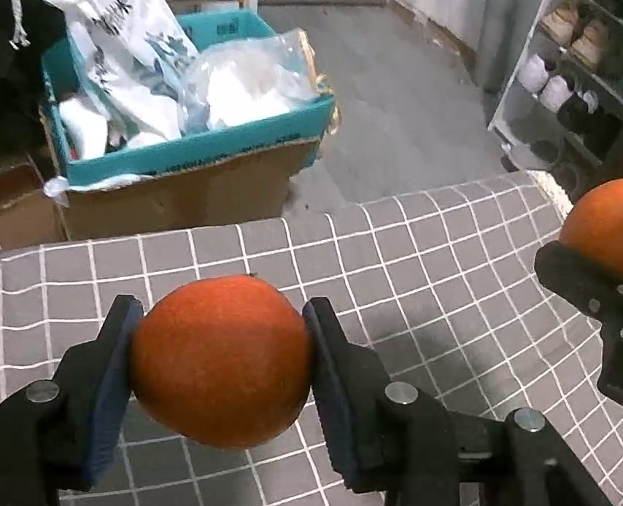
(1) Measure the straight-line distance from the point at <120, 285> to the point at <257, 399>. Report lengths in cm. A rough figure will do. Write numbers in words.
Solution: Twenty-seven centimetres.
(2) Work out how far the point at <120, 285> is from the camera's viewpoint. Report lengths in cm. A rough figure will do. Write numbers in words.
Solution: Thirty-two centimetres.
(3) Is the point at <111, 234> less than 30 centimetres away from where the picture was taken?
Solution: No.
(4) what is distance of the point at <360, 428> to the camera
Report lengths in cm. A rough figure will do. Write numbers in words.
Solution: Seven centimetres.
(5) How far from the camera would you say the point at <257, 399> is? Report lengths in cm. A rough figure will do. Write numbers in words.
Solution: Nine centimetres.
